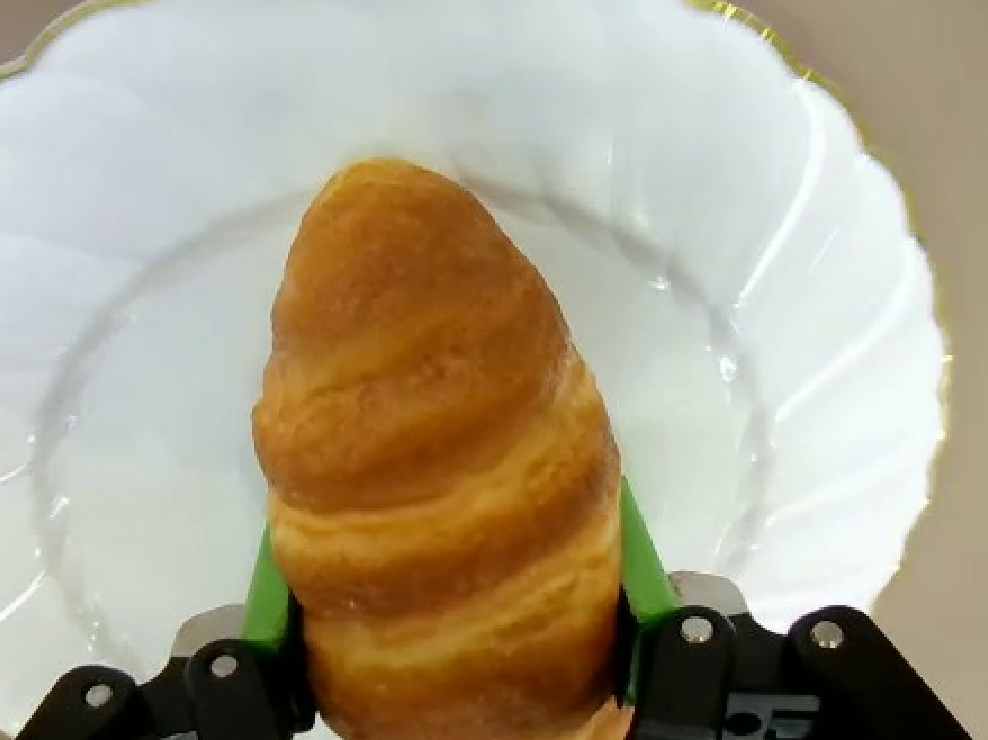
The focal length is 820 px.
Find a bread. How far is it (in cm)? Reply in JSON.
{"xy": [433, 502], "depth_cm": 10.7}
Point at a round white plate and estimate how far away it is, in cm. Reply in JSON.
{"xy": [25, 347], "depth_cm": 12.9}
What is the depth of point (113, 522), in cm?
14.9
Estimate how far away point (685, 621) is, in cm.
10.0
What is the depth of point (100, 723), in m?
0.092
